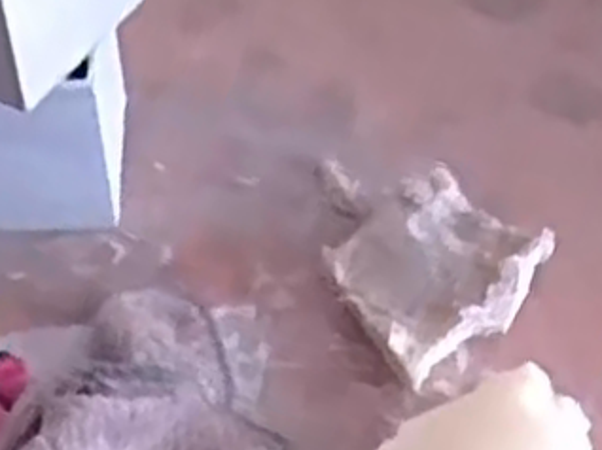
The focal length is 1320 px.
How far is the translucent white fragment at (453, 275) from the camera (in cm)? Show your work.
Endpoints: (324, 252), (554, 252)
Real span: about 12.6 cm
Span in the image = 554 - 324 = 230 px
Depth = focal length * real span / span in the image = 1320 * 12.6 / 230 = 72.3 cm
